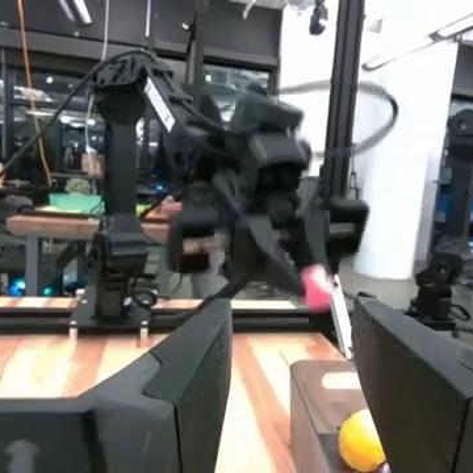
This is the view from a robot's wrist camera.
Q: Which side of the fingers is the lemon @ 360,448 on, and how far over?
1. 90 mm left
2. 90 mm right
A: 2.
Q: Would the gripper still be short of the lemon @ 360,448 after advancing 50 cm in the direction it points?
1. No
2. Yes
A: 1.
